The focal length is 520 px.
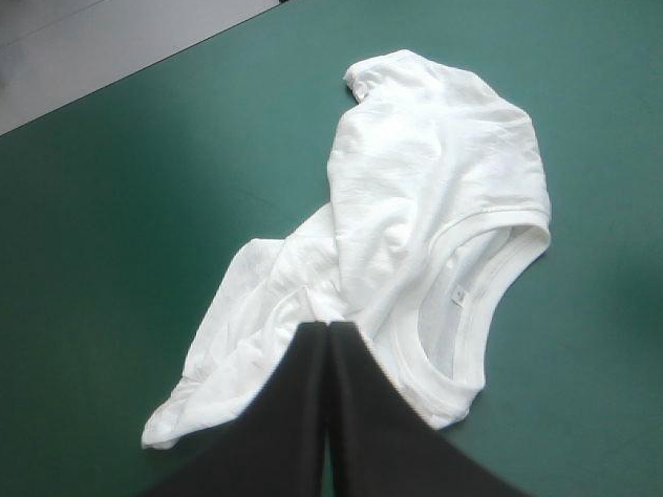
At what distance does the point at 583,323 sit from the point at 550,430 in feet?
0.302

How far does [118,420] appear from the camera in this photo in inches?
18.14

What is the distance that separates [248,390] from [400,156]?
10.52 inches

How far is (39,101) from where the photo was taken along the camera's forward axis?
6.431ft

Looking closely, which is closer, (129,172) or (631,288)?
(631,288)

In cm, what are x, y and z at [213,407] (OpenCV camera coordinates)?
(-9.3, 12.5, 41.6)

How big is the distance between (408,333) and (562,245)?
0.534ft

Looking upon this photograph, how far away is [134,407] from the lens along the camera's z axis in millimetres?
465

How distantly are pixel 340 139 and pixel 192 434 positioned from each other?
1.035 feet

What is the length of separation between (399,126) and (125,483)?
0.415 meters

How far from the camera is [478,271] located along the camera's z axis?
0.462 metres

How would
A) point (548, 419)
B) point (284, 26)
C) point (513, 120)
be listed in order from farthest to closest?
point (284, 26), point (513, 120), point (548, 419)

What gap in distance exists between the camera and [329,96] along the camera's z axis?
61.2 centimetres

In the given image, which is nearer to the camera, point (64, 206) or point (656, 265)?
point (656, 265)

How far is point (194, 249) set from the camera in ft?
1.765

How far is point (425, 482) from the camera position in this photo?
0.204 ft

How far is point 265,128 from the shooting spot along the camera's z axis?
606mm

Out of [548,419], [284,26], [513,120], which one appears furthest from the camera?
[284,26]

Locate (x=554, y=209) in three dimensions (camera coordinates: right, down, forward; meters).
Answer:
(0.208, -0.037, 0.489)

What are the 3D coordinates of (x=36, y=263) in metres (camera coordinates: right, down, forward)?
(-0.319, 0.016, 0.564)

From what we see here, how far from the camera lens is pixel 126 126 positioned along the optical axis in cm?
64.7

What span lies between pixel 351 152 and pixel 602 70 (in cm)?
28.8

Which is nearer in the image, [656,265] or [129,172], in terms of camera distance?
[656,265]
